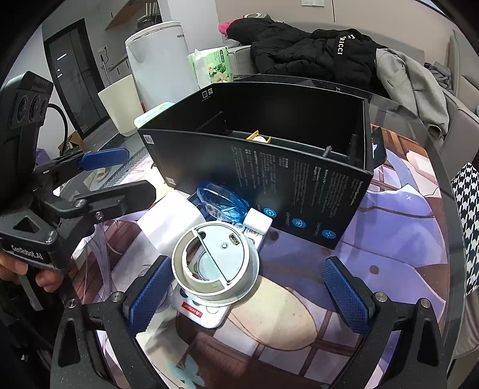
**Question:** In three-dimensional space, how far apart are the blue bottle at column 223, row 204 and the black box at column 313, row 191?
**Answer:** 2.5 inches.

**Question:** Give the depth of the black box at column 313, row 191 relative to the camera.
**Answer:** 3.6 inches.

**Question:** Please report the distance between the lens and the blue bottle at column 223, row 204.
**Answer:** 5.0 inches.

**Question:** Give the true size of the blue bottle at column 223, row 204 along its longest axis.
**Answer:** 1.6 inches.

